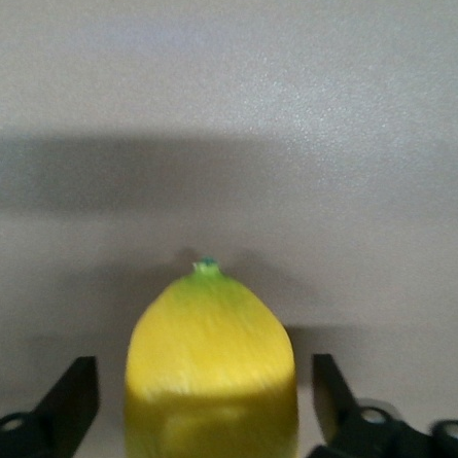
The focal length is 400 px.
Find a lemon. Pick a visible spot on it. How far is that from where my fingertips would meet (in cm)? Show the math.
Where the fingertips would meet: pixel (205, 363), depth ≈ 16.4 cm
Lemon: pixel (210, 376), depth ≈ 11.4 cm
Forward = object depth − fingertip depth = 11.4 − 16.4 = -5.0 cm
Right of the fingertips ≈ 0.5 cm
Down from the fingertips ≈ -1.4 cm
Distance = √(forward² + right² + down²) = √((-5.0)² + 0.5² + (-1.4)²) = 5.2 cm
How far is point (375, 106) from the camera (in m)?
0.14
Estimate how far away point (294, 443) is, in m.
0.12
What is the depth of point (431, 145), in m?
0.15
